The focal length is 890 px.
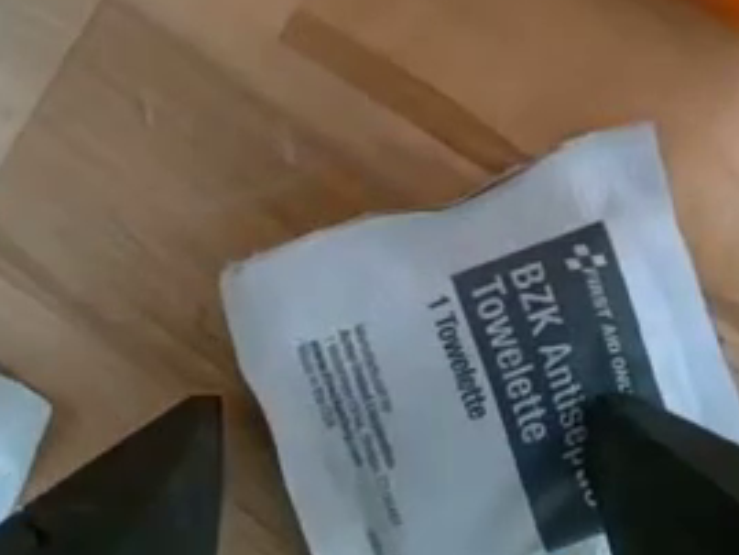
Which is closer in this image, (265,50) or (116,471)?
(116,471)

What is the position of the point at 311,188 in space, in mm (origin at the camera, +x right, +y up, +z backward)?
(-7, 11, -110)

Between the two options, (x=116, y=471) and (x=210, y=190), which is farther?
(x=210, y=190)

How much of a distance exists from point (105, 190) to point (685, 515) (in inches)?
2.86

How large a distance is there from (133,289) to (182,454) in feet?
0.093

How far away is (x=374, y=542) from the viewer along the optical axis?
0.363 ft

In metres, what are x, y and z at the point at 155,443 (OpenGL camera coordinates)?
(-0.022, -0.017, -0.089)

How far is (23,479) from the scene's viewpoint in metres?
0.107

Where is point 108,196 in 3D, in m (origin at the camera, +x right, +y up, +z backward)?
(-0.031, 0.010, -0.106)

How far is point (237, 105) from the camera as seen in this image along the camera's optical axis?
108 millimetres

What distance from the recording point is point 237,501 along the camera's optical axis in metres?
0.116

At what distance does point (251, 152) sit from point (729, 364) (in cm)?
6.7

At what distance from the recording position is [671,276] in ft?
0.360

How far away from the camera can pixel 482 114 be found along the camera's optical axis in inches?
4.39

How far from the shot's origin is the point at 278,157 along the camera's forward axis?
10.9cm

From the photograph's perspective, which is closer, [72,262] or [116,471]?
[116,471]

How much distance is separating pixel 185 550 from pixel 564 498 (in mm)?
49

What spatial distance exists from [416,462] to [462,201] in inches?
1.28

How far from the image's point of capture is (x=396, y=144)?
0.363 feet

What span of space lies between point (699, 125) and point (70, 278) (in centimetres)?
8.1

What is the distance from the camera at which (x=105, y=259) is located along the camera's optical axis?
107 mm
